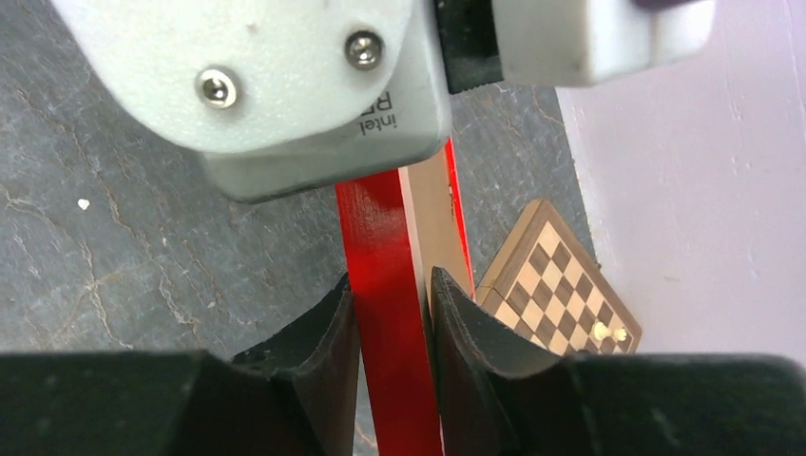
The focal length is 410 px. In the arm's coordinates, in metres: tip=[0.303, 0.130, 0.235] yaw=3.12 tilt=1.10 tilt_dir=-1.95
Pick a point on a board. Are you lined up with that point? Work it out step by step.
Board: pixel (544, 290)
Where the gripper would land, going straight down: (248, 275)
Offset right in the image ≈ 0.337 m
Offset up in the image ≈ -0.021 m
Image right, in the arm's axes = (cos(yaw), sin(yaw)) = (cos(3.12), sin(3.12)) = (-1.000, 0.022)
Image up, in the arm's axes = (-sin(yaw), cos(yaw)) = (-0.022, -1.000)
Move = offset right × image right + offset up × image up = 0.337 × (-1.000, 0.022) + (-0.021) × (-0.022, -1.000) = (-0.337, 0.028) m
Goal = tip + move = (0.303, 0.130) + (-0.337, 0.028) = (-0.034, 0.158) m
Distance to move = √((-0.337)² + 0.028²) = 0.338 m
Lined up (within 0.02 m)? 0.338 ≥ 0.02, so no
